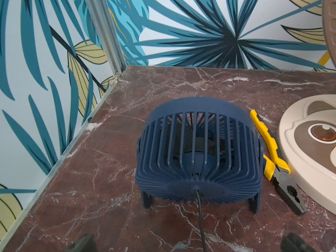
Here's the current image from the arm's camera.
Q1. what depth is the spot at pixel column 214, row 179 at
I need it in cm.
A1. It's roughly 17.1 cm from the lens.

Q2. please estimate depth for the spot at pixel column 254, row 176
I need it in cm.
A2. Somewhere near 17.3 cm.

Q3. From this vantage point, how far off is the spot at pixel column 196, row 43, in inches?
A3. It's about 18.7 in away.

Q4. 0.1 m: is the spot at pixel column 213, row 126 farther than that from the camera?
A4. Yes

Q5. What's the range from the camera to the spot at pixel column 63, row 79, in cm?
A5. About 41.2 cm.

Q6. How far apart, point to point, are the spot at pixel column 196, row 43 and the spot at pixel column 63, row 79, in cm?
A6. approx 30.3 cm

